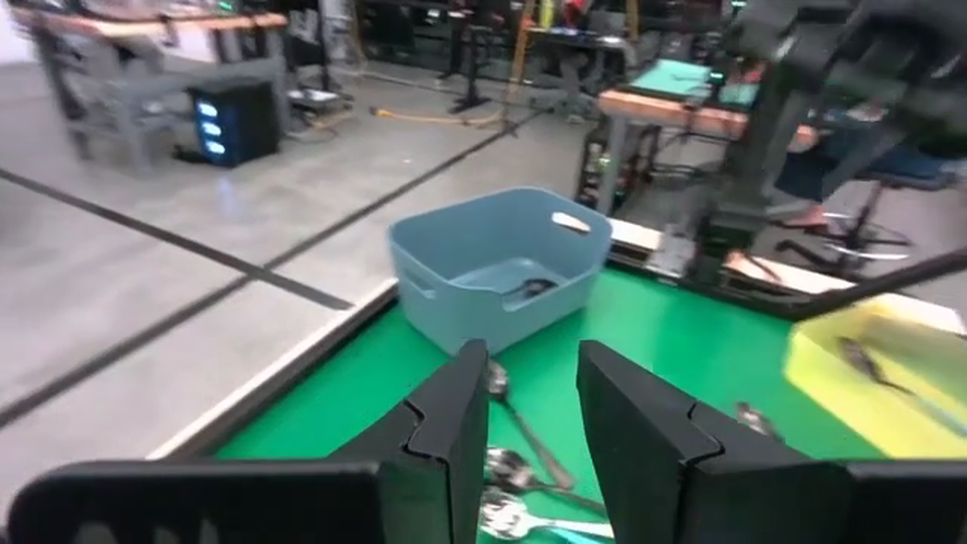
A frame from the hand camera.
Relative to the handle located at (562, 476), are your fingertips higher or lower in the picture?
Higher.
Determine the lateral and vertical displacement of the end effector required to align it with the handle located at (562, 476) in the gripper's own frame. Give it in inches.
Right 2.2 inches and down 10.6 inches.
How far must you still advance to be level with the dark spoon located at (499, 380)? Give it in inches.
Around 14.2 inches.
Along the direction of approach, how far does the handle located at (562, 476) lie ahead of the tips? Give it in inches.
Around 10.3 inches.
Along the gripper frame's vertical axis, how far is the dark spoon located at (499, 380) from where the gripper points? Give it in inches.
Down 9.0 inches.
